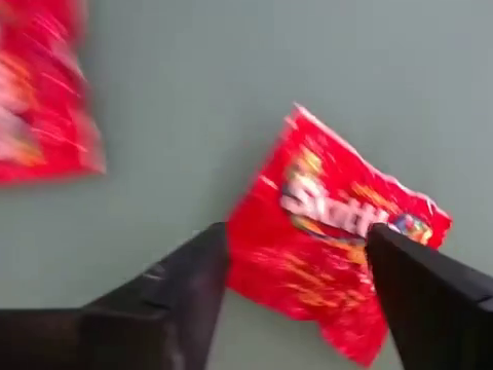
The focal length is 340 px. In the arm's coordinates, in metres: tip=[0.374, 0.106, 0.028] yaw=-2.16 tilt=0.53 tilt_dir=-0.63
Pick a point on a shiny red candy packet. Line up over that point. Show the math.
Shiny red candy packet: at (22, 134)
Spot straight below the gripper: (301, 244)
Gap right in the picture ~ -0.105 m
Gap up in the picture ~ 0.040 m
Picture right, in the arm's axes = (cos(yaw), sin(yaw)) = (cos(-2.16), sin(-2.16)) = (-0.556, -0.831)
Picture up, in the arm's axes = (-sin(yaw), cos(yaw)) = (0.831, -0.556)
Move = gap right * picture right + gap up * picture up = -0.105 * (-0.556, -0.831) + 0.040 * (0.831, -0.556) = (0.092, 0.065) m
Goal = tip + move = (0.374, 0.106) + (0.092, 0.065) = (0.466, 0.171) m
Length of the move = sqrt(0.092**2 + 0.065**2) = 0.113 m
Lined up before the move (within 0.02 m)? 0.113 >= 0.02, so no
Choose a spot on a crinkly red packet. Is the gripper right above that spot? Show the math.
Crinkly red packet: at (320, 194)
Spot straight below the gripper: (301, 244)
Gap right in the picture ~ 0.007 m
Gap up in the picture ~ 0.018 m
Picture right, in the arm's axes = (cos(yaw), sin(yaw)) = (cos(-2.16), sin(-2.16)) = (-0.556, -0.831)
Picture up, in the arm's axes = (-sin(yaw), cos(yaw)) = (0.831, -0.556)
Move = gap right * picture right + gap up * picture up = 0.007 * (-0.556, -0.831) + 0.018 * (0.831, -0.556) = (0.011, -0.016) m
Goal = tip + move = (0.374, 0.106) + (0.011, -0.016) = (0.385, 0.090) m
Length of the move = sqrt(0.011**2 + (-0.016)**2) = 0.019 m
Lined up (within 0.02 m)? 0.019 < 0.02, so yes
